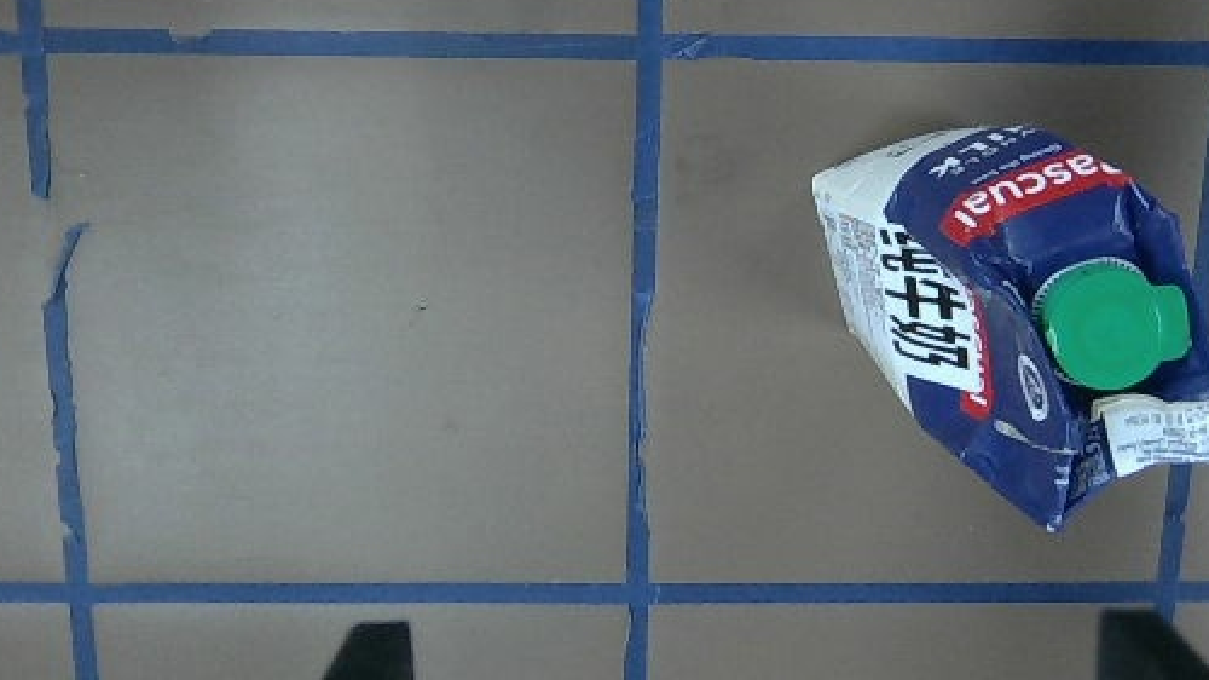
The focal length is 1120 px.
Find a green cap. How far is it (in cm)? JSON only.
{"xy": [1113, 325], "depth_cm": 28.2}
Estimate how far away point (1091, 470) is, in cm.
28.5
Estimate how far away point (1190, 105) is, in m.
0.464
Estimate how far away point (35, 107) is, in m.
0.452
